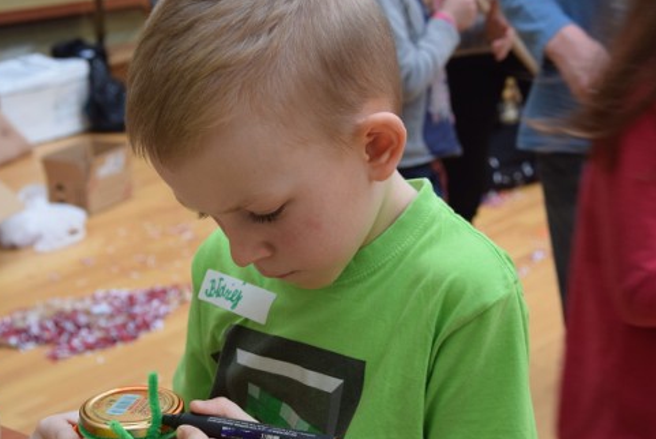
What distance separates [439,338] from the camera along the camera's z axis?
987 mm

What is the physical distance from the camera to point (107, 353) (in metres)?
3.16

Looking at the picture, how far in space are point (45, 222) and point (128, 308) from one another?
0.77m

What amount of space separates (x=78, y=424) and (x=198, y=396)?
31cm

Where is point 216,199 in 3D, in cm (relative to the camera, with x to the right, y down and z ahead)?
(-10, -2, 93)

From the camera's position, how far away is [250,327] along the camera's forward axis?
3.65ft

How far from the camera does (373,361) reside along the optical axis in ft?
3.34

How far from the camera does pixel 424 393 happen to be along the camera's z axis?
1.00 m

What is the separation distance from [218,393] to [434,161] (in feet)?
4.59

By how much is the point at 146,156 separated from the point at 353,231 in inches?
7.9

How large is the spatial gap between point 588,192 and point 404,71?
998 millimetres

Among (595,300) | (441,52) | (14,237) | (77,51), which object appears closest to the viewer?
(595,300)

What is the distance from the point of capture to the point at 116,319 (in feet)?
11.0

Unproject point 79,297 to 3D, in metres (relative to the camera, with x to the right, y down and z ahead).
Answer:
(-0.82, 0.26, 3.52)

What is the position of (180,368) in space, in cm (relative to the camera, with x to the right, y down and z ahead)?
(-17, 17, 122)

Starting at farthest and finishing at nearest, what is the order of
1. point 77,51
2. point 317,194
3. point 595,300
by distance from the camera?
point 77,51
point 595,300
point 317,194

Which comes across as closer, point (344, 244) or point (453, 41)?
point (344, 244)

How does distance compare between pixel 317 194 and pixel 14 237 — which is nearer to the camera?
pixel 317 194

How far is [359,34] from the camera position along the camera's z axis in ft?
3.13

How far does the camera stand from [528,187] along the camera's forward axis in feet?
15.4

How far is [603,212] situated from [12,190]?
11.2 feet

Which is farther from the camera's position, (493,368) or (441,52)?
(441,52)

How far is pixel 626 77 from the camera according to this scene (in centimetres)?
121
